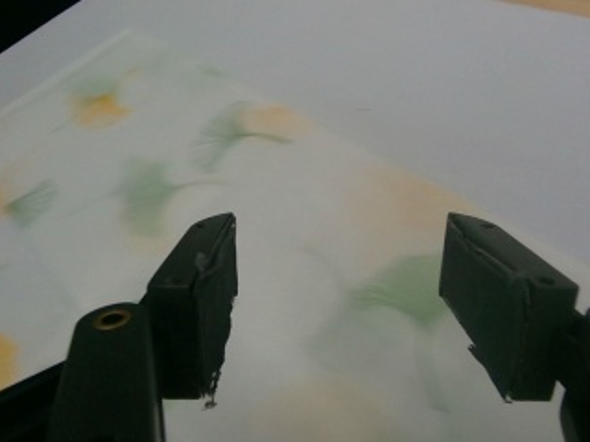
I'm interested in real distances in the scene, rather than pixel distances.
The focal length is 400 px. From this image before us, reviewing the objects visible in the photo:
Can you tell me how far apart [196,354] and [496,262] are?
2.30 inches

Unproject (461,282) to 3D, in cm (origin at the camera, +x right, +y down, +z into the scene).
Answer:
(3.7, 1.4, 8.8)

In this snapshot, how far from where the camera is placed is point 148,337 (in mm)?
63

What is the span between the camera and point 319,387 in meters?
0.157

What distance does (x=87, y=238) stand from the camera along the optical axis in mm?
229

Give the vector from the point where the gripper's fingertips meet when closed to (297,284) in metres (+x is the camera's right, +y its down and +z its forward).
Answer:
(-0.010, 0.023, 0.072)

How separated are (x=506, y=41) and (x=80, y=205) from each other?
0.285 m

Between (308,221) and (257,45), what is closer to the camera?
(308,221)

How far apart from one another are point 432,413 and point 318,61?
226mm

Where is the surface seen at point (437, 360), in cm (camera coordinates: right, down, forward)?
(5.5, 5.4, 15.3)

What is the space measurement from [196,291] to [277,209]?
144mm

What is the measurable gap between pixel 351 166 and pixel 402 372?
11.0 cm

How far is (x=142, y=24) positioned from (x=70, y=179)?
0.169 meters

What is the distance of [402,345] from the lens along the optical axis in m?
0.159

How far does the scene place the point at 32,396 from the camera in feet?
0.209

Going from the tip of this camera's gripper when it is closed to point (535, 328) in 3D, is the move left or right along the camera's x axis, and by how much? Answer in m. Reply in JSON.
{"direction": "right", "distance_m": 0.030}

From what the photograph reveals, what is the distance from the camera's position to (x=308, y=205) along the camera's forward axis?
0.209 m

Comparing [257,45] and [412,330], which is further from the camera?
[257,45]

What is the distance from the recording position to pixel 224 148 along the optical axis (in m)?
0.247

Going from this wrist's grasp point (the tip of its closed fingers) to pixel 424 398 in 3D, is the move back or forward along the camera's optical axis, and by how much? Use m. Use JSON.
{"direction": "forward", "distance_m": 0.035}

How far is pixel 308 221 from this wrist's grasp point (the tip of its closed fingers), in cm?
9.1

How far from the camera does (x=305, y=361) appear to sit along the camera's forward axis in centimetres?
16.3

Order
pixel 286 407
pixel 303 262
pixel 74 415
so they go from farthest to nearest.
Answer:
pixel 303 262
pixel 286 407
pixel 74 415

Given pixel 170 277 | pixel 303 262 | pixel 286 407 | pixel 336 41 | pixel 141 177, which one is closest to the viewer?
pixel 170 277

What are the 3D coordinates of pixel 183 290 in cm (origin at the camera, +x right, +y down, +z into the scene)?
(-1.9, 1.2, 6.8)

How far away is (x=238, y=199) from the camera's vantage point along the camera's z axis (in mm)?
221

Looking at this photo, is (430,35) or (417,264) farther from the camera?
(430,35)
